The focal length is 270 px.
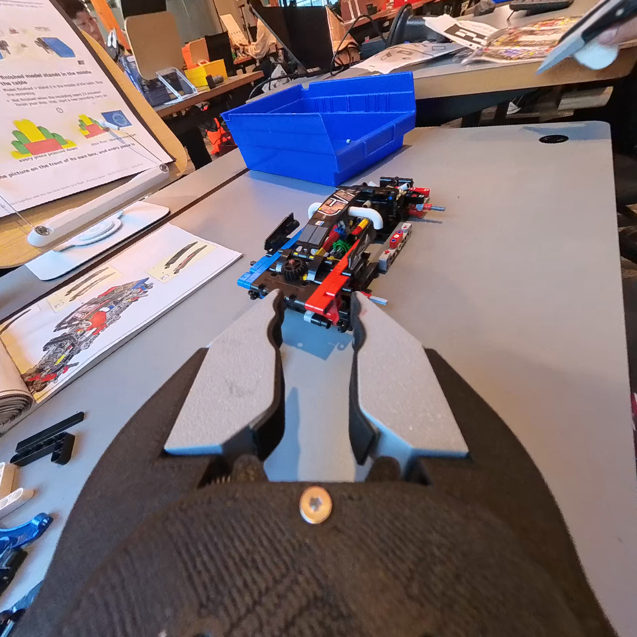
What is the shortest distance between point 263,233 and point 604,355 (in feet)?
1.176

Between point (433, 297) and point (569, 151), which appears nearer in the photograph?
point (433, 297)

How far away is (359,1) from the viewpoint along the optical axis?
2737 millimetres

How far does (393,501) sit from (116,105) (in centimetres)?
60.0

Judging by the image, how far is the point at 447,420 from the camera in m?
0.069

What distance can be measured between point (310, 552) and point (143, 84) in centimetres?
224.1

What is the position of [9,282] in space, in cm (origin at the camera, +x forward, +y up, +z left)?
(42.2, 5.7, 48.9)

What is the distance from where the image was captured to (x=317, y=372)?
20.7 centimetres

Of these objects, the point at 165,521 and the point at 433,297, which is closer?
the point at 165,521

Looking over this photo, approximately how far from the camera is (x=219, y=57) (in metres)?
3.501

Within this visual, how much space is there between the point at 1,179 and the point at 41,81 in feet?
0.503

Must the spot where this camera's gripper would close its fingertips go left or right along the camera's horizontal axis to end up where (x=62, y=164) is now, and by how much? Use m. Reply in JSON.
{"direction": "left", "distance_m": 0.337}

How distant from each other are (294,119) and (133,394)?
0.406 metres

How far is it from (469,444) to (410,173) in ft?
1.465

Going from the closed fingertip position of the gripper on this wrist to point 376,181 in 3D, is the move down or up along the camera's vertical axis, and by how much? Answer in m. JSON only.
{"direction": "up", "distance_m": 0.199}

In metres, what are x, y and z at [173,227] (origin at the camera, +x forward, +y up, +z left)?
(0.432, 0.147, 0.235)

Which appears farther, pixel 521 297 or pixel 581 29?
pixel 581 29

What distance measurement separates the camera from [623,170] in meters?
0.683

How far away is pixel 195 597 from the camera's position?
0.040m

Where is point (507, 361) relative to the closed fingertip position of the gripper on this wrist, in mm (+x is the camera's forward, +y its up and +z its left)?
(32, -45, -130)

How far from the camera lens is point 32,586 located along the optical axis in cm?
14.8

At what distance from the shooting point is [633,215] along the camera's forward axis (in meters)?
0.989

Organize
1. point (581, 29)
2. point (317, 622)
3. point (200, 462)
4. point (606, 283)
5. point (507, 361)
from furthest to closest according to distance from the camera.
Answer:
1. point (581, 29)
2. point (606, 283)
3. point (507, 361)
4. point (200, 462)
5. point (317, 622)

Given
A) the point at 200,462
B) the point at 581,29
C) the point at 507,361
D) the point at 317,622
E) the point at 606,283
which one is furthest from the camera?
the point at 581,29

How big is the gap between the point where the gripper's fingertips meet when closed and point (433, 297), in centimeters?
13.1

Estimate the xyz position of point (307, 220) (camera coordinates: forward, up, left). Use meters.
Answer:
(0.377, 0.139, 0.016)

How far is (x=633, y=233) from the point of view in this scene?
3.325 feet
